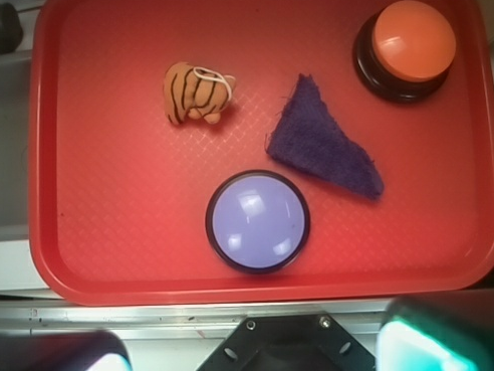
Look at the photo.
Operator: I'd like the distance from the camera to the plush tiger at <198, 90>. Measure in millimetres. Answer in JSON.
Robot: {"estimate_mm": 272}
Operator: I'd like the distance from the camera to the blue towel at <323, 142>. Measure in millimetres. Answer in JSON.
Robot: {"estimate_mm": 284}
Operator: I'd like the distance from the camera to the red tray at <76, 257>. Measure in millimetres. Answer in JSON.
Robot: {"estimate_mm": 293}
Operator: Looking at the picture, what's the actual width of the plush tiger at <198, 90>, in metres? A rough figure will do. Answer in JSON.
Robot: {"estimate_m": 0.06}
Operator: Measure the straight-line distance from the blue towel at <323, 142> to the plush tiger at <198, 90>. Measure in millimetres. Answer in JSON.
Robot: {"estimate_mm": 114}
